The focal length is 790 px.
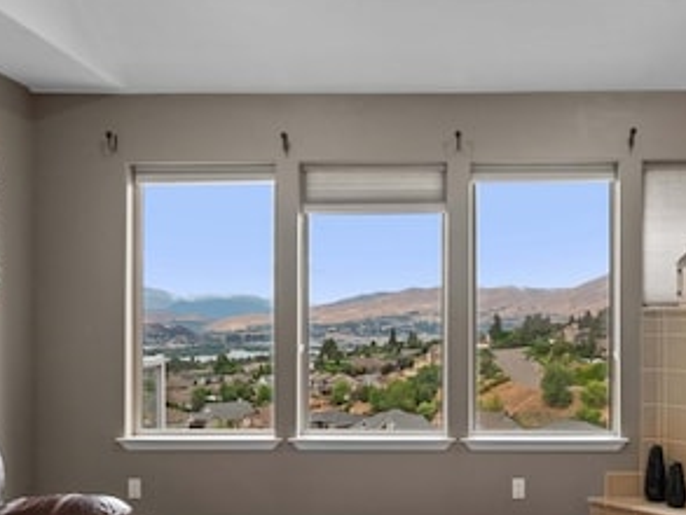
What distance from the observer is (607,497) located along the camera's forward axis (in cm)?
430

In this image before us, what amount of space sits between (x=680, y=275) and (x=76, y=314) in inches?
140

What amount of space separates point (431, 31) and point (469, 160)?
82 centimetres

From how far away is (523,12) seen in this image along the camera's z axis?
13.0 feet

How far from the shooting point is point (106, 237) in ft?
16.3

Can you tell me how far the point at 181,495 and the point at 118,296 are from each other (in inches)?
48.6

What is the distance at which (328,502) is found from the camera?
4639 mm

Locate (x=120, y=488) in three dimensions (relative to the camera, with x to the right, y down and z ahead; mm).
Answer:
(-1280, 1367, 4859)

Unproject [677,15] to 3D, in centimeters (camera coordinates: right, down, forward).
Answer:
(170, -123, 384)

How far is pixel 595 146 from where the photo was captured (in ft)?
14.7

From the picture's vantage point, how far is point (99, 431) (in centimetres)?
490

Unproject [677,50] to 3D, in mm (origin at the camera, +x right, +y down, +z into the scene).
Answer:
(1790, -1113, 4046)

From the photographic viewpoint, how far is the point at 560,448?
14.4 ft

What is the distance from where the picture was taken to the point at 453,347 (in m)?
4.62

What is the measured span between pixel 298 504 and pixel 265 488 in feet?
0.71

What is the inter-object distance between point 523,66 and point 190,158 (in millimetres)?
2028

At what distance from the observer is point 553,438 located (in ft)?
14.5

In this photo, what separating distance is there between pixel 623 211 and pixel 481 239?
33.8 inches
